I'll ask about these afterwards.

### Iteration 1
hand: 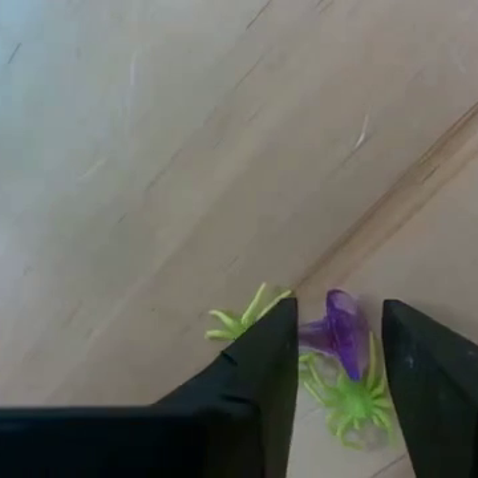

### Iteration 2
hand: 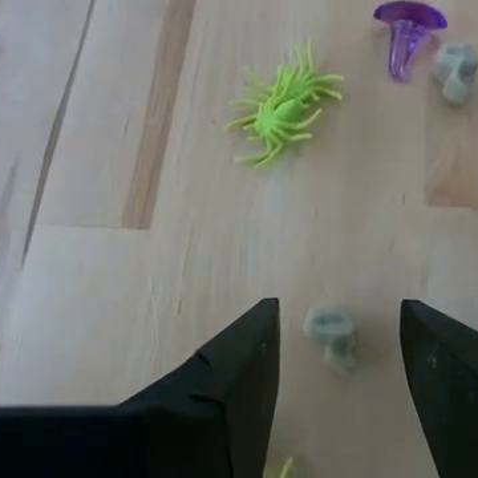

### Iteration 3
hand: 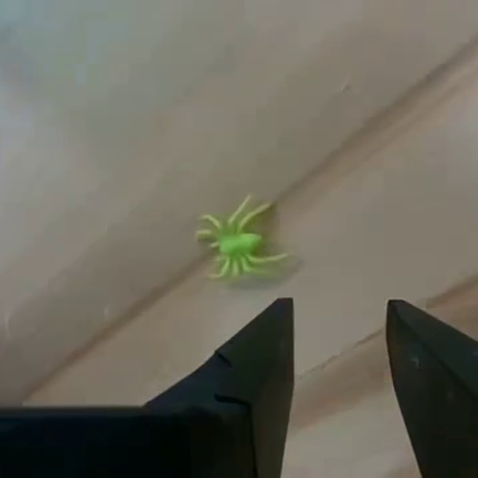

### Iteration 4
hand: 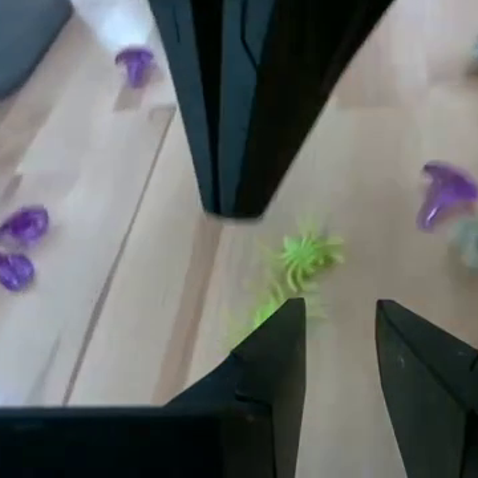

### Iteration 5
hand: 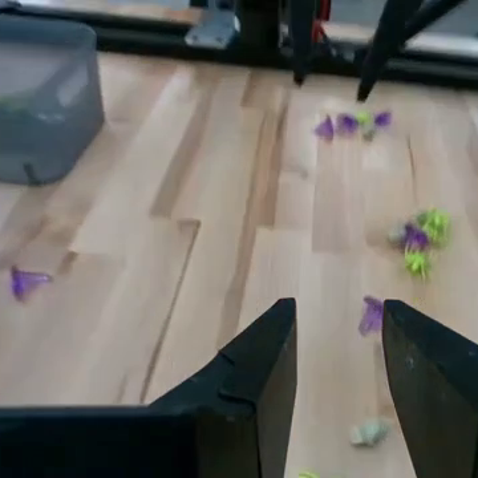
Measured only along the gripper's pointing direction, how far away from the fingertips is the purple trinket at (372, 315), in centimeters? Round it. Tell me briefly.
Around 16 centimeters to go.
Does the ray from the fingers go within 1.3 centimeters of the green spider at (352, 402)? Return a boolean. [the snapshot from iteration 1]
False
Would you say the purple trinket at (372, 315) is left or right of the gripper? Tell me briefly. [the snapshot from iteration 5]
The answer is right.
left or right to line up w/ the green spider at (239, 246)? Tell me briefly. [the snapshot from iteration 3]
Looks like left.
